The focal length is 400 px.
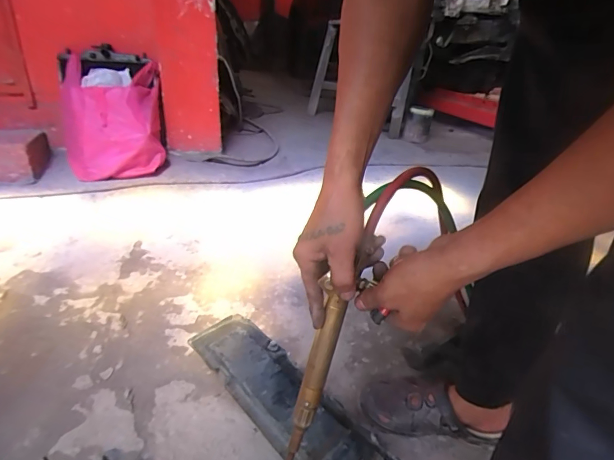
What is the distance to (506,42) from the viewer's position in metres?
2.09

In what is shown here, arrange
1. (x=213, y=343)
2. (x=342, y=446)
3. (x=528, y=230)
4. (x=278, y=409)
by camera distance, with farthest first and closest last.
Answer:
(x=213, y=343), (x=278, y=409), (x=342, y=446), (x=528, y=230)

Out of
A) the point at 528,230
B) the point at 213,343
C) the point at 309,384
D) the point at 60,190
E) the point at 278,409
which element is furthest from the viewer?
the point at 60,190

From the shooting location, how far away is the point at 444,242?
353mm

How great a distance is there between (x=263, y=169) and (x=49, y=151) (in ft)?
2.99

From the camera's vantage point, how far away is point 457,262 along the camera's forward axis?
33.1cm

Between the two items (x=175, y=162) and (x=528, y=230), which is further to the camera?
(x=175, y=162)

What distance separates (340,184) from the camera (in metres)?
0.40

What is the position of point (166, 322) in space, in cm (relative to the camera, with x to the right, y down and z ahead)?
(-33.0, 21.6, 94.3)

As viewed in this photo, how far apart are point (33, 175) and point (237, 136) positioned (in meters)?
0.91

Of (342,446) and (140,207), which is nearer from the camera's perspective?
(342,446)

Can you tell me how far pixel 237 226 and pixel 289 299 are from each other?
0.47m

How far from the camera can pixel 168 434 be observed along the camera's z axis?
686 mm

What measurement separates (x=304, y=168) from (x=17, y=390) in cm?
140.4

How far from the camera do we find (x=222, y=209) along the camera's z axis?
60.95 inches

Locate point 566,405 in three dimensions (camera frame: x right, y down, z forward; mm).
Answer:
(233, 158, 361)

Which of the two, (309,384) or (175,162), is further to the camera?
(175,162)

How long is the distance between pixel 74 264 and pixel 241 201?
0.65 metres

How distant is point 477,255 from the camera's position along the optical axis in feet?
1.05

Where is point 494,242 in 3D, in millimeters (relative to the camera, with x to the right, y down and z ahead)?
(145, 10, 311)

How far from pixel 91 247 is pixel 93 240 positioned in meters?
0.03

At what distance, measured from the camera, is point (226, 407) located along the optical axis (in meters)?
0.74

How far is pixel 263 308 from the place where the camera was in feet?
3.30
